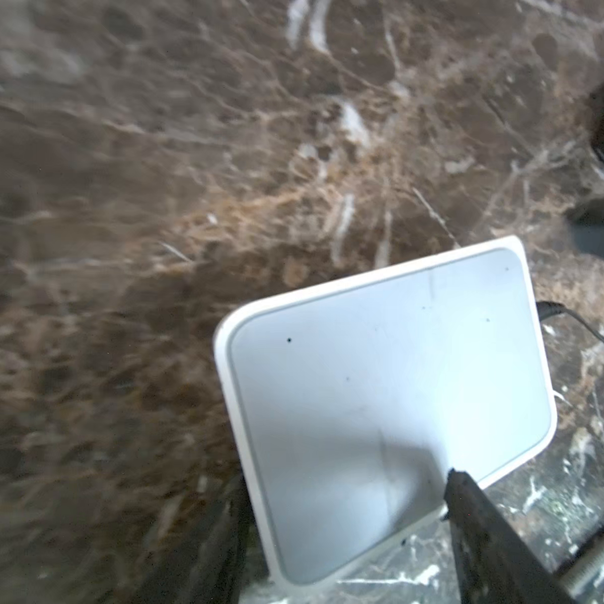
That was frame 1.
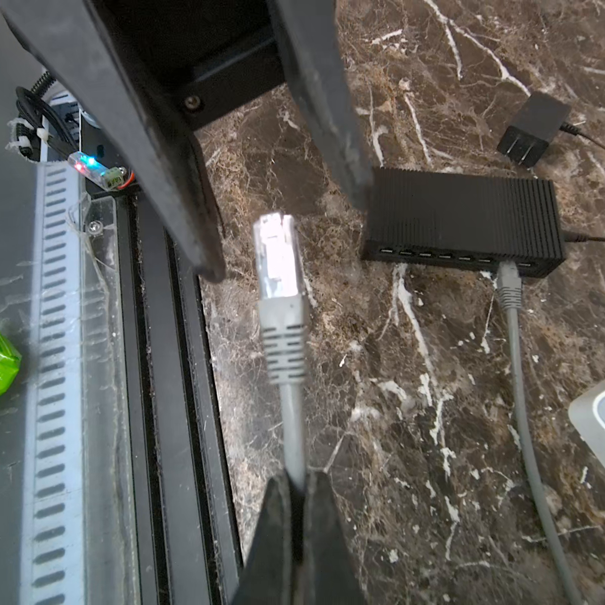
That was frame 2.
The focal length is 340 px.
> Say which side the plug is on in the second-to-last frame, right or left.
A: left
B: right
B
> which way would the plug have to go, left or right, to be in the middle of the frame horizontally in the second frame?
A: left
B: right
A
